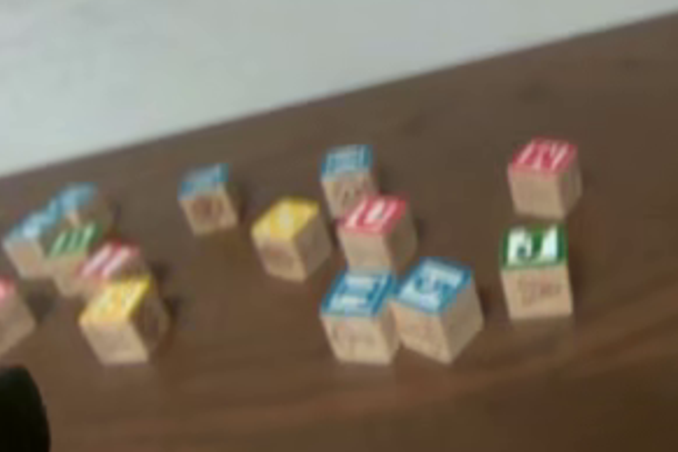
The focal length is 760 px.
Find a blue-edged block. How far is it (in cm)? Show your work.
Position in the image: (359, 292)
Edges: (329, 293), (392, 293)
Apparent size = 392 - 329 = 63 px
Real size ≈ 3.1 cm
Depth = focal length · real size / apparent size = 760 · 3.1 / 63 = 37.4 cm
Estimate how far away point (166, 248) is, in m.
0.485
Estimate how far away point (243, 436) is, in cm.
33.4
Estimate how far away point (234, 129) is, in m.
0.620
